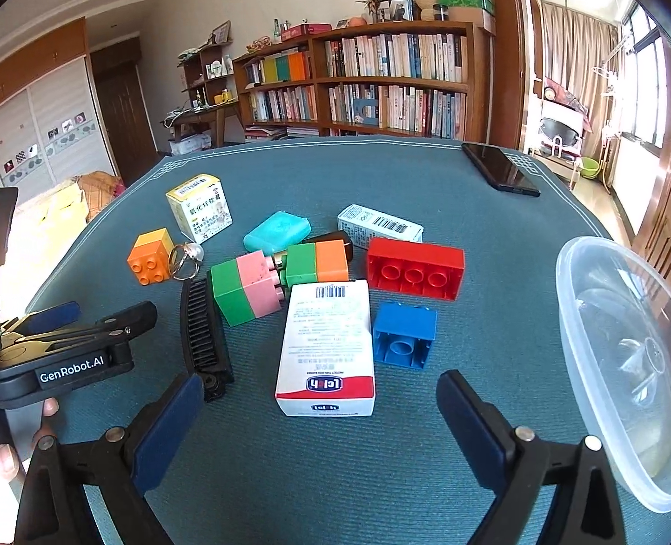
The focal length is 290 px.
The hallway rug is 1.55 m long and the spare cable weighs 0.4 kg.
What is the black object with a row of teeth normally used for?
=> Combing or brushing hair
Estimate the camera's range to the white box at (327, 346). A rough figure will do.
=> 14 centimeters.
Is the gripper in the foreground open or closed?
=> The gripper is open.
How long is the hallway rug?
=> 1.55 m
camera to the blue brick at (404, 341) distance pls
A rough figure will do.
=> 14 centimeters.
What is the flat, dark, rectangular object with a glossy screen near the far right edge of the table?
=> A smartphone
Is the green-pink block at (249, 288) more distant from the camera than 10 centimeters? (Y/N)
=> Y.
is the spot at pixel (387, 186) behind the black comb at (204, 332) depth-wise
(Y/N)
=> Y.
